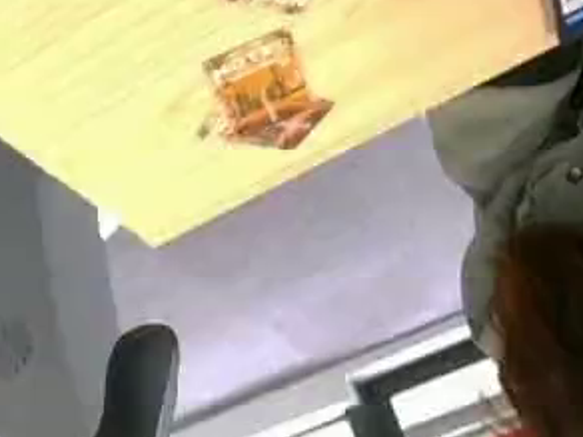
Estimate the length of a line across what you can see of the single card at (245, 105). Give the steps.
Actual size ≈ 6.5 cm
Endpoints: (212, 120), (306, 79)
Size in pixels = √((306 - 212)² + (120 - 79)²) = 103 px
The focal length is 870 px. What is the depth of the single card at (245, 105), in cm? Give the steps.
Depth = focal length × actual size / size in pixels = 870 × 6.5 / 103 = 54.9 cm
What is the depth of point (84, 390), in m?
1.33
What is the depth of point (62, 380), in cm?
132.2
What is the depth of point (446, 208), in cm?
266.9
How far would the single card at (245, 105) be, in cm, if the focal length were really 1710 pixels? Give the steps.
Depth = focal length × actual size / size in pixels = 1710 × 6.5 / 103 = 107.9 cm
